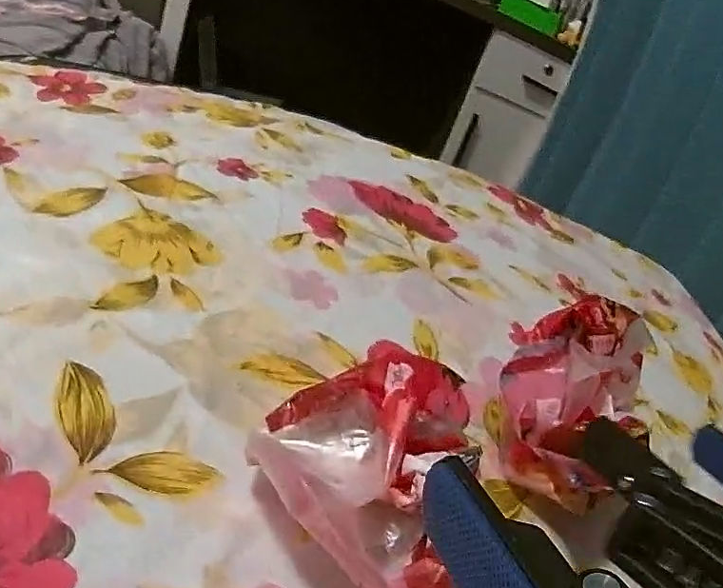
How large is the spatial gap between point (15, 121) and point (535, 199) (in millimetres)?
1168

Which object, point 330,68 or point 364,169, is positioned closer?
point 364,169

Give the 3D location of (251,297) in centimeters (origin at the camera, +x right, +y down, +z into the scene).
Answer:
(-5.2, 0.1, 27.0)

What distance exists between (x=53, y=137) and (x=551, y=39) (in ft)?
3.964

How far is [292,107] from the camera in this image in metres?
1.497

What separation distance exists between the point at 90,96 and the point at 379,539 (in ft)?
1.294

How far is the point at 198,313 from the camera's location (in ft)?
0.804

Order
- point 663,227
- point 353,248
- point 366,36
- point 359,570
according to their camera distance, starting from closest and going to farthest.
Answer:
1. point 359,570
2. point 353,248
3. point 663,227
4. point 366,36

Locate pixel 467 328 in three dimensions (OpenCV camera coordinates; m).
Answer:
(0.061, 0.019, 0.328)

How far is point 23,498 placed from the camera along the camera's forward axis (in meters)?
0.144

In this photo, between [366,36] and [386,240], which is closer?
[386,240]

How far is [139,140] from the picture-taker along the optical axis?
0.362m

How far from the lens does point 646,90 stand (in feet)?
3.174

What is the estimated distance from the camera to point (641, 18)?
992 millimetres

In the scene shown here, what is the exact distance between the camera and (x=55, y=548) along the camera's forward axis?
137 millimetres

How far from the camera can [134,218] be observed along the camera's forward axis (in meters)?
0.283

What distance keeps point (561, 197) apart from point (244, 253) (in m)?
1.053

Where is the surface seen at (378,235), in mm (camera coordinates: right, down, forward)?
(11, -37, 374)

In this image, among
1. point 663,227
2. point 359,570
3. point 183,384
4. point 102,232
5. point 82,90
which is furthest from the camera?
point 663,227

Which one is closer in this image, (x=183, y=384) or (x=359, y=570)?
(x=359, y=570)

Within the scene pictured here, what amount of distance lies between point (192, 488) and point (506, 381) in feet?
0.464

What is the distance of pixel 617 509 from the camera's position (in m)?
0.256

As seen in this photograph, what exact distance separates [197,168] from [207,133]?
6.3 cm
